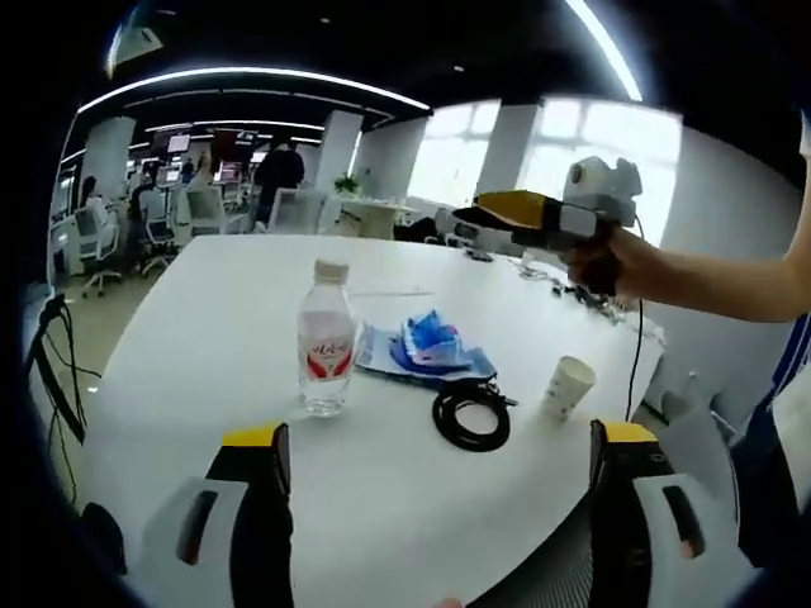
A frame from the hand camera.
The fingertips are 15.4 cm off the table.
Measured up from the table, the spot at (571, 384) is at 7.1 cm.
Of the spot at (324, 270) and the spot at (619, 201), the spot at (324, 270) is lower.
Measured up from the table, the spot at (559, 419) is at 0.0 cm.
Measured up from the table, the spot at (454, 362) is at 2.7 cm.
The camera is 25.0 cm above the table.
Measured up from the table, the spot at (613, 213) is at 29.3 cm.
